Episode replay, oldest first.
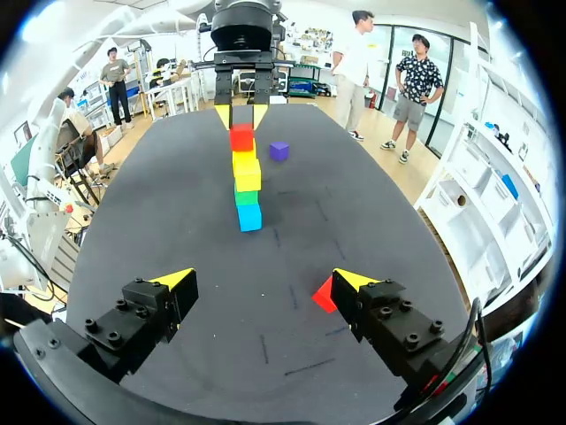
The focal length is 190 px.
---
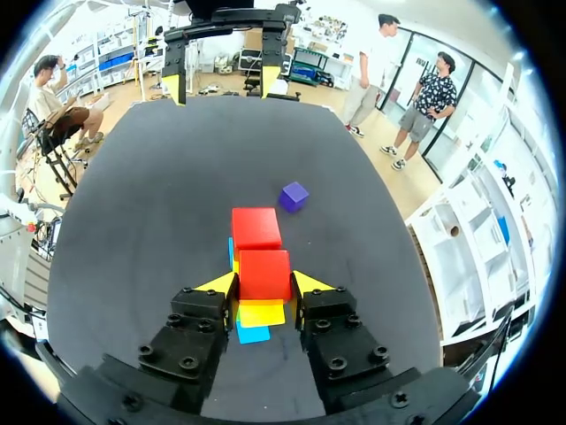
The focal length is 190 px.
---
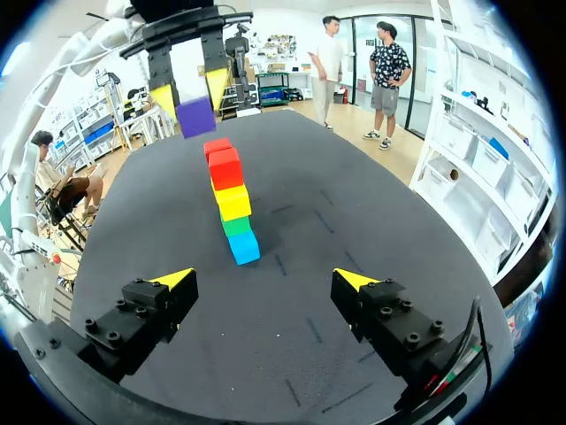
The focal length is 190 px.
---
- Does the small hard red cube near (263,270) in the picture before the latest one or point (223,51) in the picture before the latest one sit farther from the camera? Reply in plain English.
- It would be point (223,51) in the picture before the latest one.
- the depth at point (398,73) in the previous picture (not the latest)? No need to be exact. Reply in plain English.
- Estimated at 2.45 m.
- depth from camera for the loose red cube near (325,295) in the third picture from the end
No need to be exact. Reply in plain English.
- Estimated at 0.18 m.
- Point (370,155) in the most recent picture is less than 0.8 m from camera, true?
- nope
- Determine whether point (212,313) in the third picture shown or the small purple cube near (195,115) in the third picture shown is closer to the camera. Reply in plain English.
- The small purple cube near (195,115) in the third picture shown is the nearer one.
